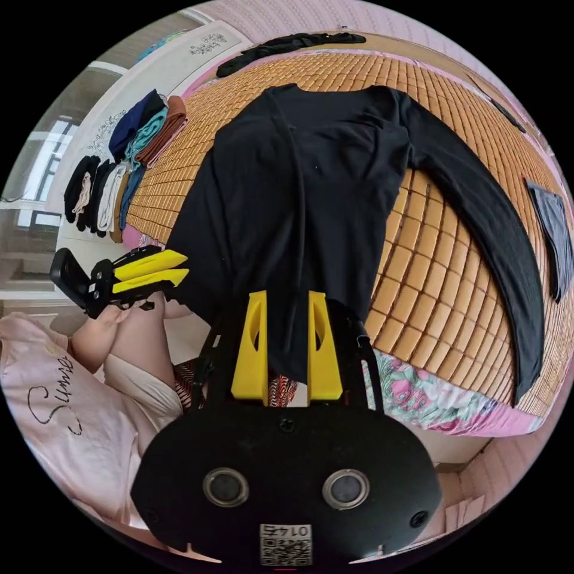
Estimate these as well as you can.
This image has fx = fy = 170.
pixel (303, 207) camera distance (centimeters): 20.2
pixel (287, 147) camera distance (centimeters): 20.2
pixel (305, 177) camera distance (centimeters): 19.7
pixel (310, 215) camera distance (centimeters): 20.2
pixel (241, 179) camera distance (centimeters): 23.8
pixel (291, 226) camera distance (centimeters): 21.2
